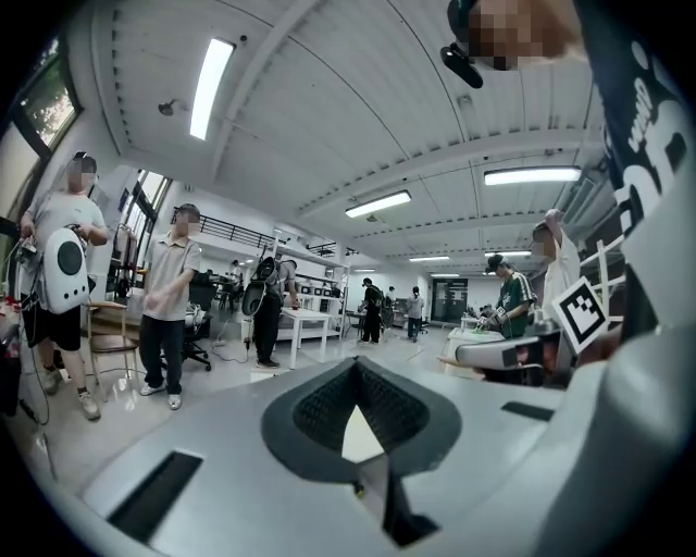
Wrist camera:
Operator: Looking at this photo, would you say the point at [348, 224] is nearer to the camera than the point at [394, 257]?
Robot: Yes.
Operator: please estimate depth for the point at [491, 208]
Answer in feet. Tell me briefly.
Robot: Somewhere near 7.6ft.
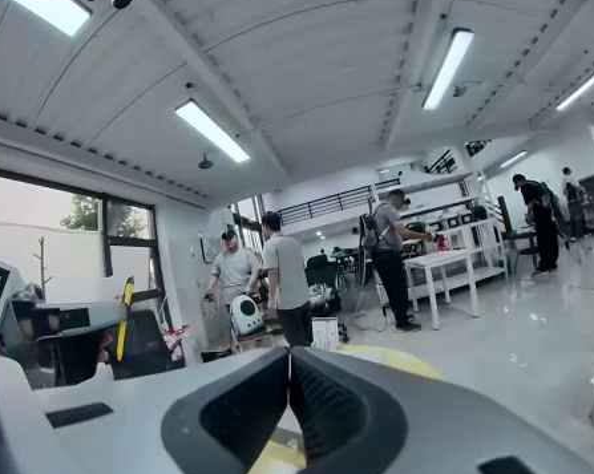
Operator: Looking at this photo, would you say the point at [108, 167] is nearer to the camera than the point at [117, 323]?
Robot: No.
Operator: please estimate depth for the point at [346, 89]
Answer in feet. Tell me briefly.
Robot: Somewhere near 7.1ft.
